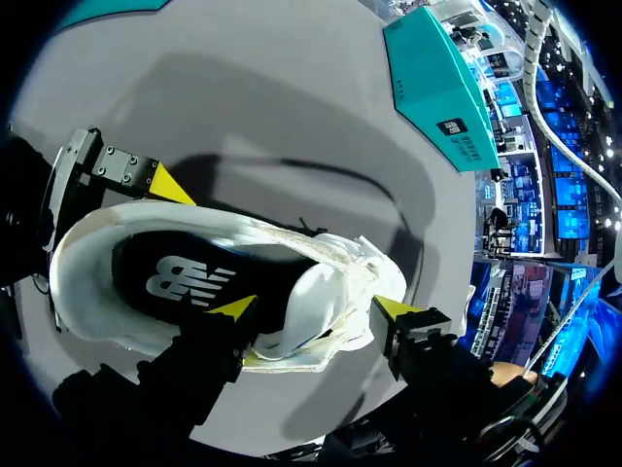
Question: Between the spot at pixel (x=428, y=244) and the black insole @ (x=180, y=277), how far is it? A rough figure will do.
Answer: ~395 mm

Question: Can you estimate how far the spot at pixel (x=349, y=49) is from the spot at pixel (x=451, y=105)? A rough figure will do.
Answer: ~194 mm

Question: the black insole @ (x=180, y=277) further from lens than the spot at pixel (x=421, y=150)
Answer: Nope

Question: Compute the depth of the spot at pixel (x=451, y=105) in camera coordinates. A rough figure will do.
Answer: ~245 mm

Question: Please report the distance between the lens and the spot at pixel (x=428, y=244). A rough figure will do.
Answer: ~358 mm

